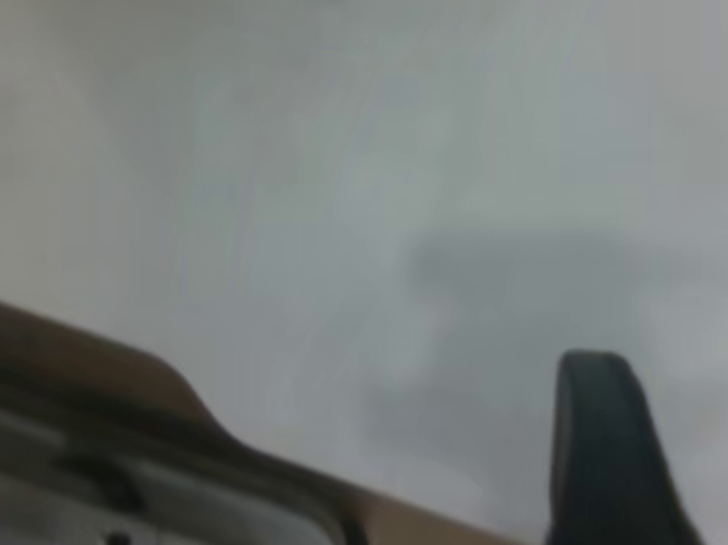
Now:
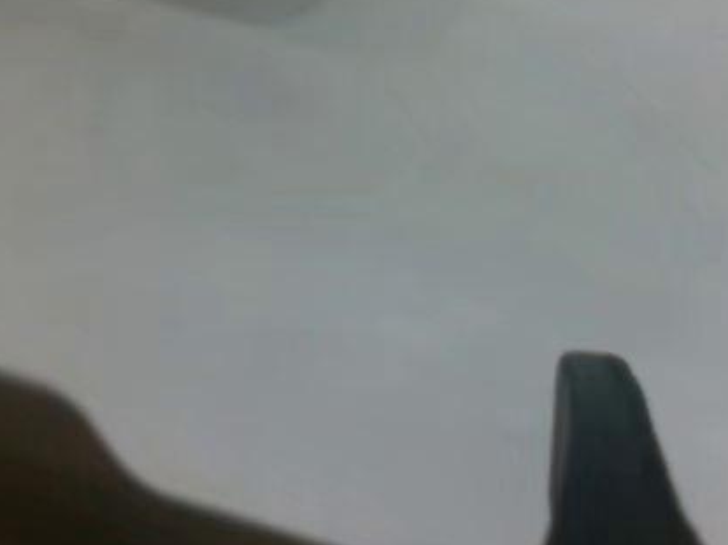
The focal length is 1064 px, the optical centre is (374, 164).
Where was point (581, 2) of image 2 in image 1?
out of view
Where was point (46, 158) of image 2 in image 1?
[129, 143]
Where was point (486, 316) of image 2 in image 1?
[526, 302]
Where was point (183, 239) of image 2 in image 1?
[257, 224]
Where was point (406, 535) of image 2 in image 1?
[449, 486]
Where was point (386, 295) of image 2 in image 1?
[438, 280]
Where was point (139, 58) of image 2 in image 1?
[206, 37]
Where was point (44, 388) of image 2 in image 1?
[148, 358]
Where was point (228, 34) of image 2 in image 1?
[290, 9]
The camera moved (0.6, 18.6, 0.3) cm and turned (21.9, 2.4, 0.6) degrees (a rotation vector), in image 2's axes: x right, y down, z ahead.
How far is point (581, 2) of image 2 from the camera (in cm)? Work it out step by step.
Match in image 1: out of view, so can't triangulate
Depth: about 51.5 cm
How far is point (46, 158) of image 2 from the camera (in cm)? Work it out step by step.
Match in image 1: (129, 143)
Lens distortion: small
Without the rotation = (129, 143) rotated by (-21.9, -2.4, -0.6) degrees = (64, 573)
Disparity in y = 573 - 158 = 415 px
Pixels from centre = 573 - 164 = 409 px
Depth = (focal length * move down - pixels from centre * move ahead) / disparity = (1064 * 18.6 - 409 * 0.3) / 415 = (19790.4 - 122.7) / 415 = 19667.7 / 415 = 47.4 cm
